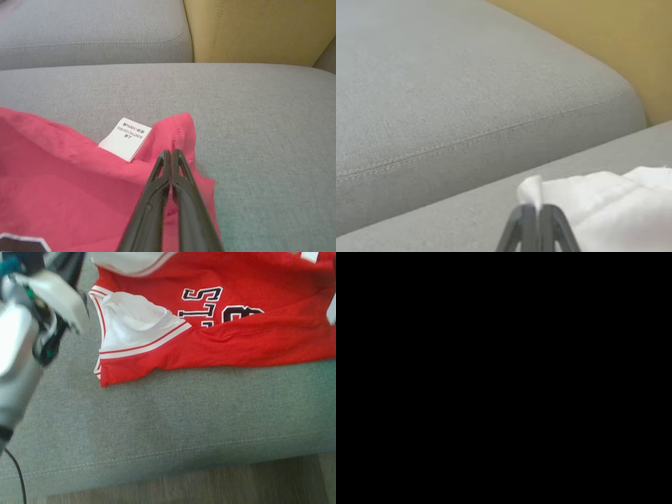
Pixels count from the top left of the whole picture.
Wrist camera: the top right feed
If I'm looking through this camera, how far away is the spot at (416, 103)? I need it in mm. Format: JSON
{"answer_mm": 544}
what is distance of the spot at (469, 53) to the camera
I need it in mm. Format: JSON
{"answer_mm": 680}
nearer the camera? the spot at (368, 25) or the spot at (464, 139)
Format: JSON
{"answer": "spot at (464, 139)"}
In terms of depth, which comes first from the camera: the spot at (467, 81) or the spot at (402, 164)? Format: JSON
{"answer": "spot at (402, 164)"}
